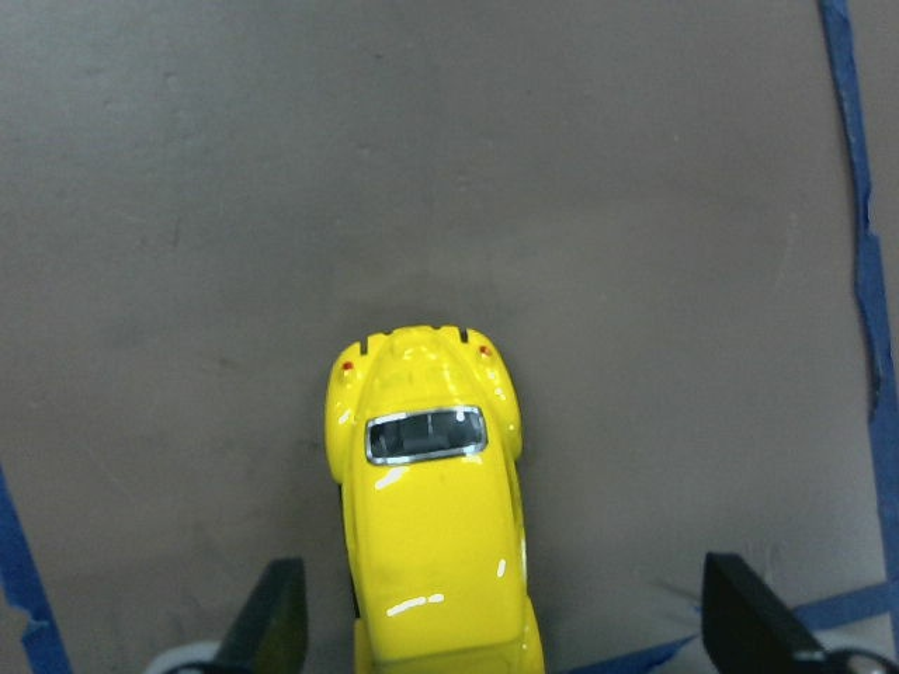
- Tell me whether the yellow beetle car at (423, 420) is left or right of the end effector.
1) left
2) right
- 1
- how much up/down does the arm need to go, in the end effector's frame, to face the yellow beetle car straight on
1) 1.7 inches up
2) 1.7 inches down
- 1
